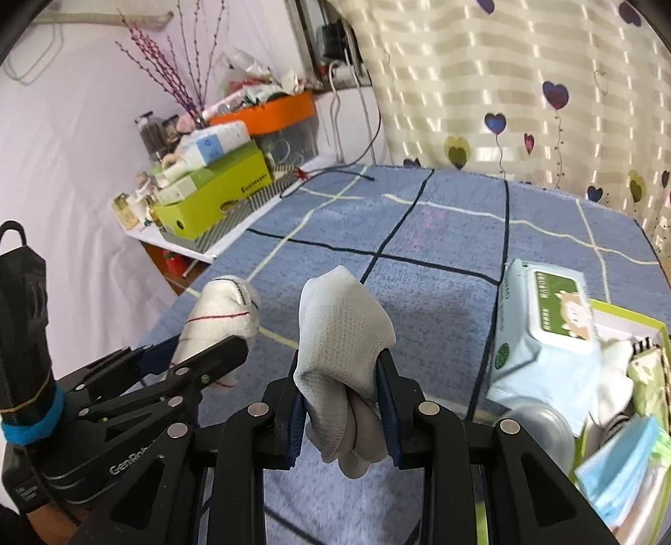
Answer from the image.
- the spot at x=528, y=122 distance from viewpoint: 398 mm
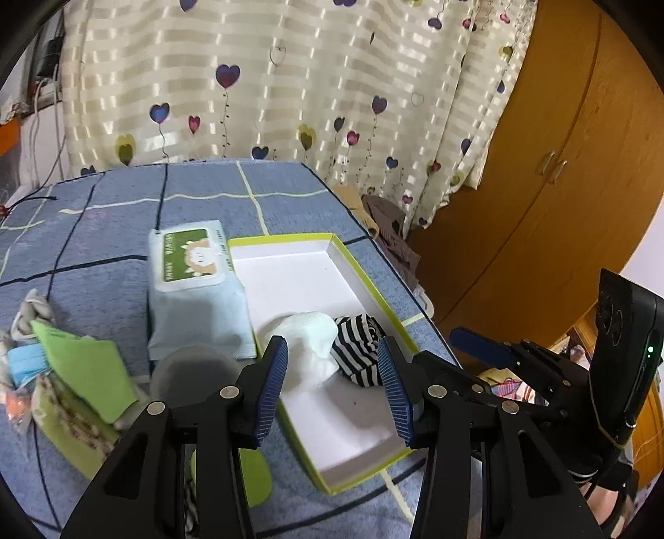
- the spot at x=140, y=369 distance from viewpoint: 177 mm
